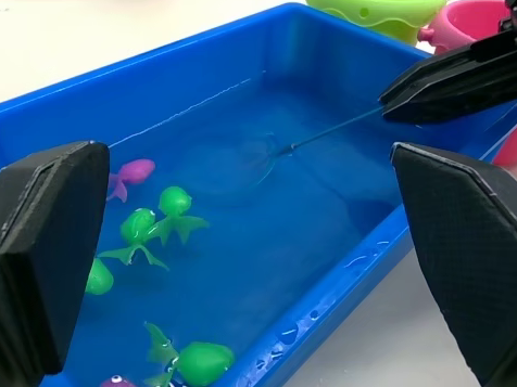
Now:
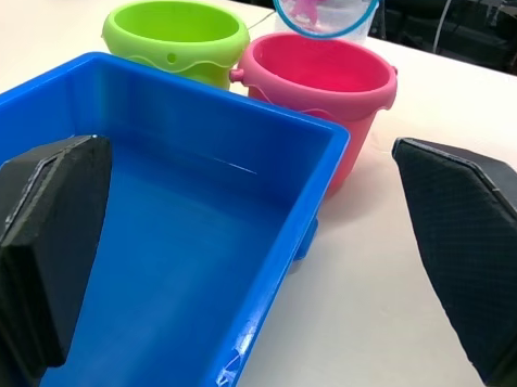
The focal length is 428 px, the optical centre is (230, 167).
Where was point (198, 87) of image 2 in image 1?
[385, 41]
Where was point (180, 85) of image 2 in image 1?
[368, 38]
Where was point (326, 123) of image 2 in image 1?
hidden
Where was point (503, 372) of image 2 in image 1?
on the gripper
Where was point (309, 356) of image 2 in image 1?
hidden
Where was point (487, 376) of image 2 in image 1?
on the gripper
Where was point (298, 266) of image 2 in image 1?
hidden
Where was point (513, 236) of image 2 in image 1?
on the gripper
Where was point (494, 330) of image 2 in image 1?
on the gripper
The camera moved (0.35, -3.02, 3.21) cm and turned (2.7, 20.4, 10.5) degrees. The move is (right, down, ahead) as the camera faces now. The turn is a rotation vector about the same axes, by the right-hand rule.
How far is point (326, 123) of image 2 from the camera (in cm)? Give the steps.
Match in image 1: hidden, so can't triangulate
Depth ≈ 27.7 cm
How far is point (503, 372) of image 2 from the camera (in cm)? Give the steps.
Match in image 1: it moves with the camera, so can't triangulate
Depth ≈ 6.5 cm
